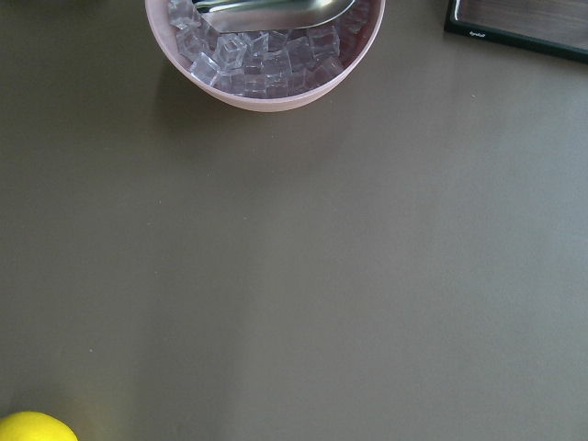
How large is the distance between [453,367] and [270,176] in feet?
0.840

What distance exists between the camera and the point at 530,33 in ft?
1.435

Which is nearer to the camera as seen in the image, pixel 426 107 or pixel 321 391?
pixel 321 391

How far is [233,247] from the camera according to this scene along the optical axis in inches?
16.46

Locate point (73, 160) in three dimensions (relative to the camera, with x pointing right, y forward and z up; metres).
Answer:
(-0.223, 0.427, 0.059)

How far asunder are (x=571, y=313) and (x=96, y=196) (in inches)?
18.99

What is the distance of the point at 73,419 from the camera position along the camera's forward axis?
397 mm

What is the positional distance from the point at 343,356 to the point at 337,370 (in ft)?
0.048

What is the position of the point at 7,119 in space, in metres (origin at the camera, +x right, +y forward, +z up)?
(-0.292, 0.431, 0.101)

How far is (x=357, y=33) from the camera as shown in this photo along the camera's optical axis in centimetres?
36.9

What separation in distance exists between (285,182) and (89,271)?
0.210m

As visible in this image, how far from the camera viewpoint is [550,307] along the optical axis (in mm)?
415

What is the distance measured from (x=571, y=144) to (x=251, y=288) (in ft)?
1.175

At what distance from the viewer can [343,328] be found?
41.0 cm

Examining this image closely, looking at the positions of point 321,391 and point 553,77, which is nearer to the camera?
point 321,391

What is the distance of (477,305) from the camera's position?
415mm

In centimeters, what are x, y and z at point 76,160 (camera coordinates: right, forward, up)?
(-21.9, 42.7, 5.9)

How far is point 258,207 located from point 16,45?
0.306 meters

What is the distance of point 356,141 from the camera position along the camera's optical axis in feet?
1.418

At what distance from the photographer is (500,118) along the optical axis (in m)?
0.437
